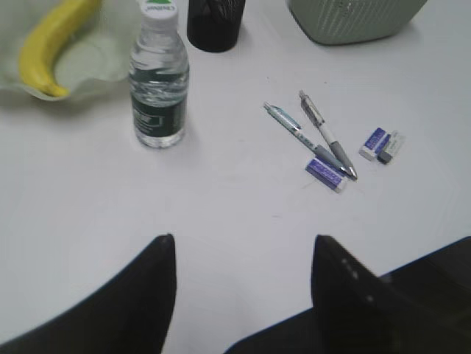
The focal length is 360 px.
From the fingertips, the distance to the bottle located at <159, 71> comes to 25 cm.
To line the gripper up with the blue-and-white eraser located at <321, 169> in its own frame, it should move 10 cm to the right and 9 cm down.
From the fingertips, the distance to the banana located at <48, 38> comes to 44 cm.
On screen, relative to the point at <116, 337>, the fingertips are higher.
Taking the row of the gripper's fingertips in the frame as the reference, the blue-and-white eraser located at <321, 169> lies above it.
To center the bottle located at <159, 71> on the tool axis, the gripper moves 7 cm to the left and 4 cm up.
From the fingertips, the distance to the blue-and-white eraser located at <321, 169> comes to 33 cm.
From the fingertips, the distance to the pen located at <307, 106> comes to 40 cm.
